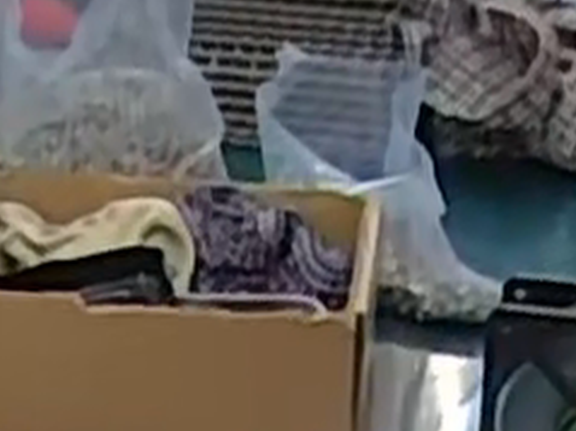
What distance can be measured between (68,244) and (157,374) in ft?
0.456

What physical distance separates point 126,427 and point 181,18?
0.799 feet

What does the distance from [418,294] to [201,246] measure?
155mm

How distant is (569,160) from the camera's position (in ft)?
4.015

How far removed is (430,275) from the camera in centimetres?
92.1

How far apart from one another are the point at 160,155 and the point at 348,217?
110 millimetres

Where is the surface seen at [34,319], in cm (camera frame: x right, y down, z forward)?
(-11.1, 4.6, 69.6)

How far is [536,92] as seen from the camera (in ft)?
3.999

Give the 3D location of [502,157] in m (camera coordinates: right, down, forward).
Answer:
(0.157, -0.043, 1.212)

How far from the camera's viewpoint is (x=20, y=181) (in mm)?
823

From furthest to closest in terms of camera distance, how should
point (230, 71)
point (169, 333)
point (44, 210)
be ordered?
point (230, 71)
point (44, 210)
point (169, 333)

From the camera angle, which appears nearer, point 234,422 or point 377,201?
point 234,422

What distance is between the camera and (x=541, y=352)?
0.603 m

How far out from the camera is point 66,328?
0.693 metres

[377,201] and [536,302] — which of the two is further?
[377,201]

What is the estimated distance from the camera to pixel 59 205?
829mm

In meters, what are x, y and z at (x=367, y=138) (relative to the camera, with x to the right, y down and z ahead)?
(0.056, -0.055, 1.152)

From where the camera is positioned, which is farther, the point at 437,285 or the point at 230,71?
the point at 230,71

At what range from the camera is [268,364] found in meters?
0.688

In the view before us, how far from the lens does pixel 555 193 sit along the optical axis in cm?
120.6

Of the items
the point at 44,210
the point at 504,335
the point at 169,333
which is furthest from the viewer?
the point at 44,210

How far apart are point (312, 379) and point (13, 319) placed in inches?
5.25

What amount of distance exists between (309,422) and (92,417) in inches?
3.87
